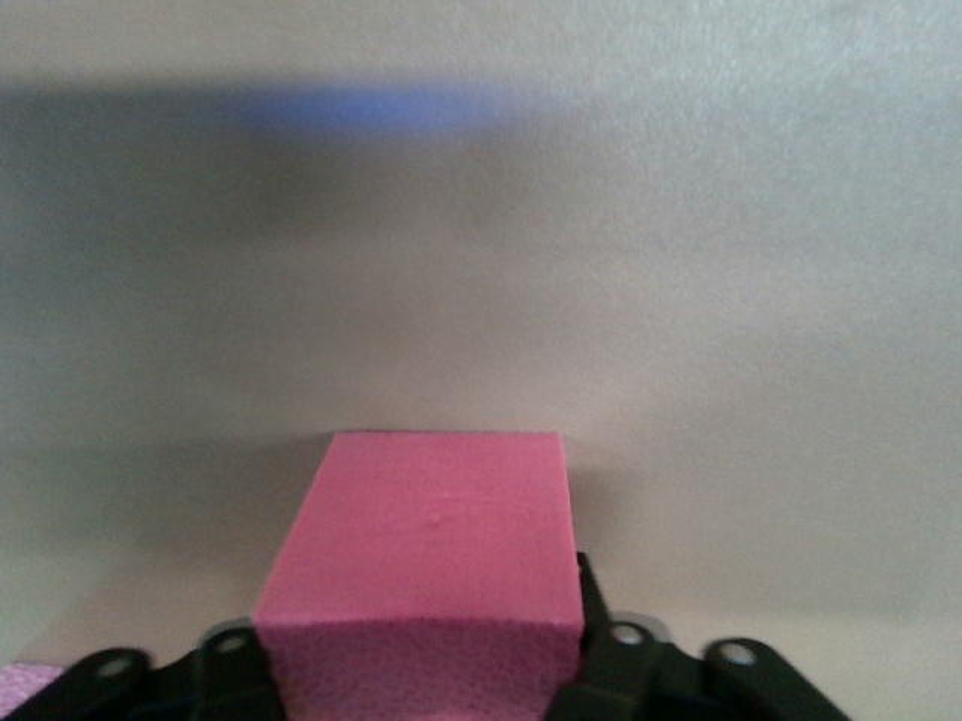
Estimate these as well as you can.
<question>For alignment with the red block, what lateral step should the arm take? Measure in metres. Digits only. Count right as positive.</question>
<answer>-0.001</answer>
